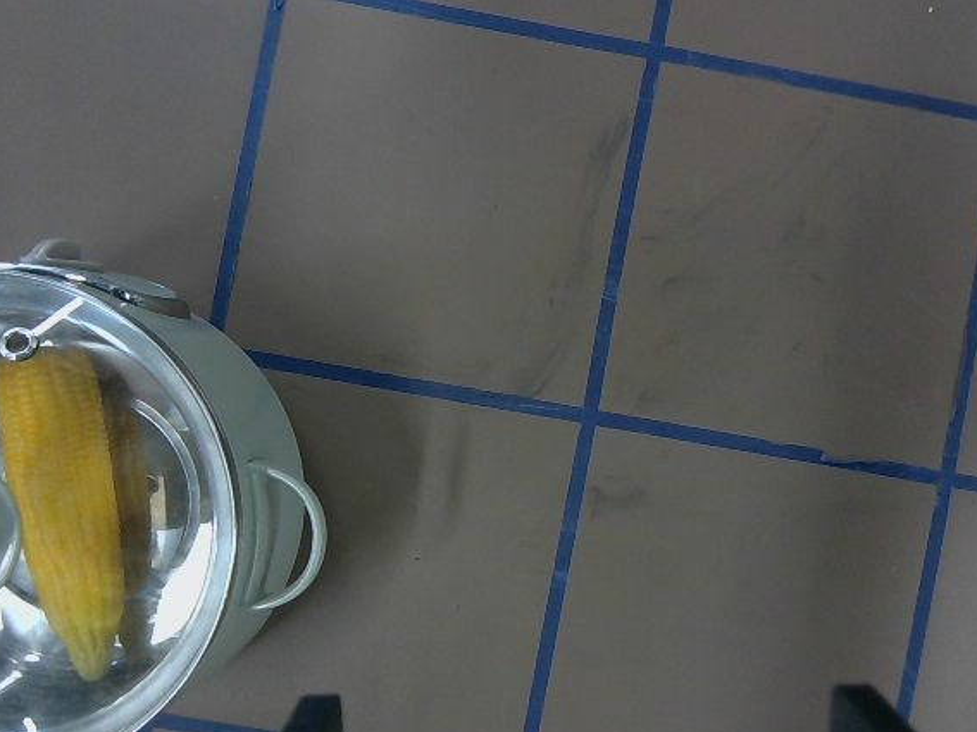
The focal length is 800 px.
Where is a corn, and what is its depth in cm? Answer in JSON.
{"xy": [61, 496], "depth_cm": 41.2}
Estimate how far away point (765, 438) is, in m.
0.52
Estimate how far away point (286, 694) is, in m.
0.51
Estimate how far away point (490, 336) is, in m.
0.51
